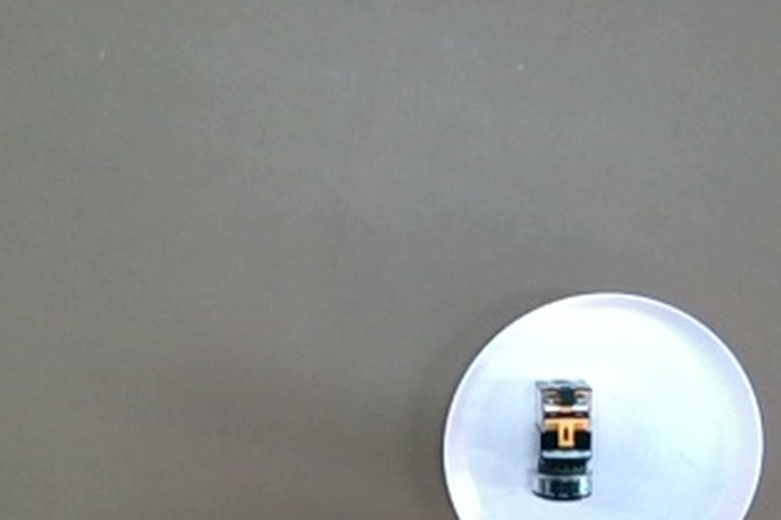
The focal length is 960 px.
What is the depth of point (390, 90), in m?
0.551
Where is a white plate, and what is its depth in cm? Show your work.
Position in the image: (678, 429)
Endpoints: (445, 449), (762, 449)
Size in pixels = 762 − 445 = 317 px
Physical size ≈ 18.7 cm
Distance = focal length × physical size ÷ size in pixels = 960 × 18.7 ÷ 317 = 56.6 cm
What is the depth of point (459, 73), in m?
0.548
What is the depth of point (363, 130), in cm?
55.5
